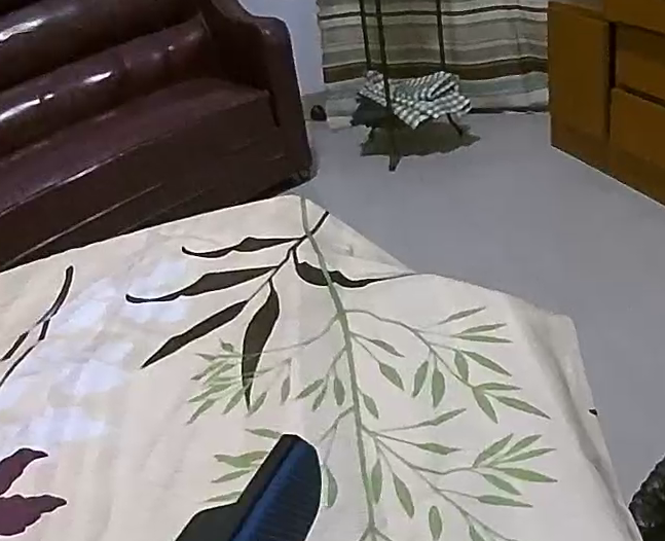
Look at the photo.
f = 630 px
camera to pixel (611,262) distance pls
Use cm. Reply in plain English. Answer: From the viewpoint of this photo, pixel (611,262) is 137cm away.
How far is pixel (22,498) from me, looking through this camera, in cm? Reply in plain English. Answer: The z-distance from the camera to pixel (22,498) is 30cm.
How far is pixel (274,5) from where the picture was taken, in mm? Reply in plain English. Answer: Pixel (274,5) lies at roughly 2385mm from the camera.
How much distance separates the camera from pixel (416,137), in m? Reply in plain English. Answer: Looking through the camera, pixel (416,137) is about 2.25m away.
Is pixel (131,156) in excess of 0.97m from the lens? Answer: Yes
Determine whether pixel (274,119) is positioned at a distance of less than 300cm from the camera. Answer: Yes
